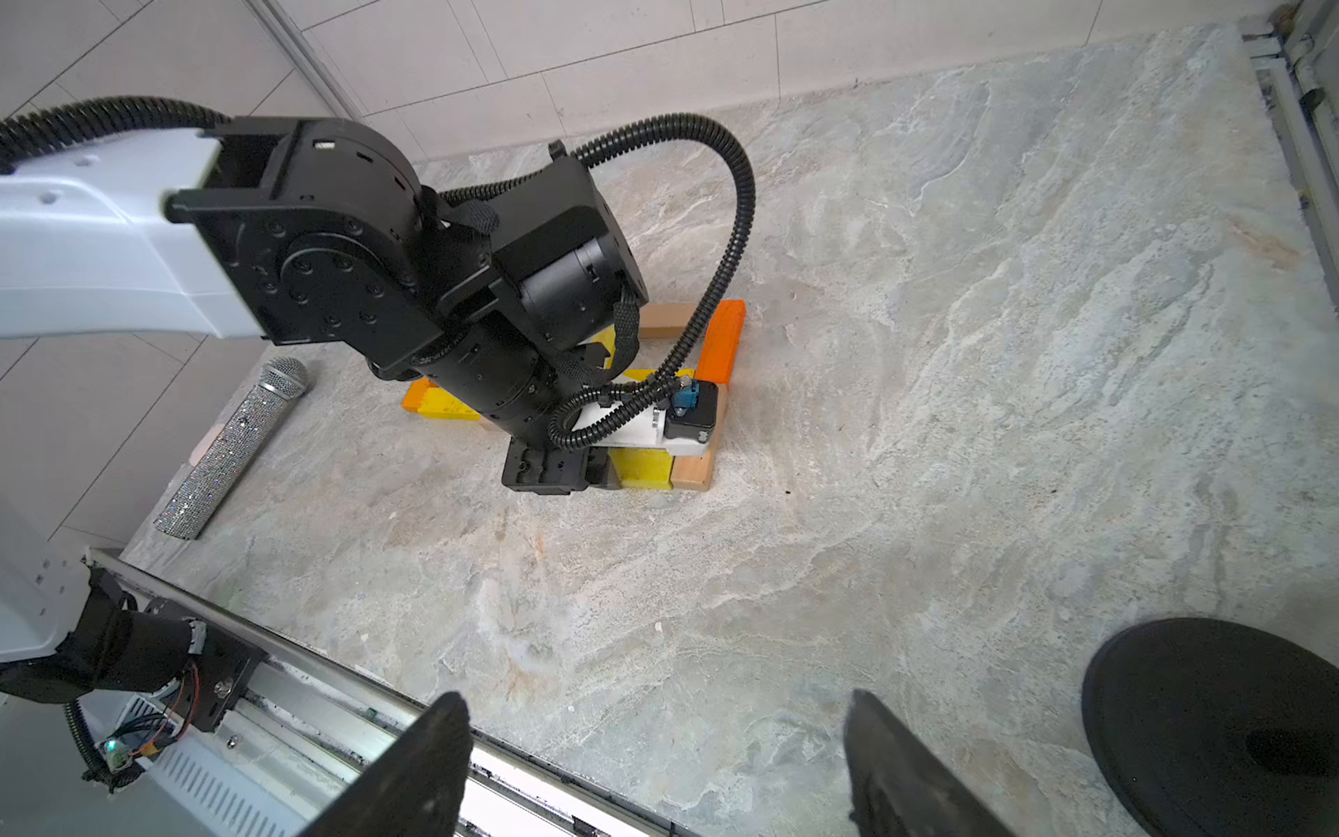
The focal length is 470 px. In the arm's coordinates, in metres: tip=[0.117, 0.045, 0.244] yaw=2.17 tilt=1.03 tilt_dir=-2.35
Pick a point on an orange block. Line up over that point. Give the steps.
Orange block: pixel (718, 361)
Spot straight below the gripper: (770, 735)
Error right in the picture ≈ -0.011 m
Error up in the picture ≈ 0.266 m
Picture right, in the arm's axes = (cos(yaw), sin(yaw)) = (cos(2.17), sin(2.17)) = (-0.564, 0.826)
Picture up, in the arm's axes = (-sin(yaw), cos(yaw)) = (-0.826, -0.564)
Move = error right × picture right + error up × picture up = -0.011 × (-0.564, 0.826) + 0.266 × (-0.826, -0.564) = (-0.214, -0.159) m
Target = tip + move = (0.117, 0.045) + (-0.214, -0.159) = (-0.097, -0.114) m
Length of the move = √((-0.214)² + (-0.159)²) = 0.267 m
Already lined up (within 0.02 m)? 0.267 ≥ 0.02, so no
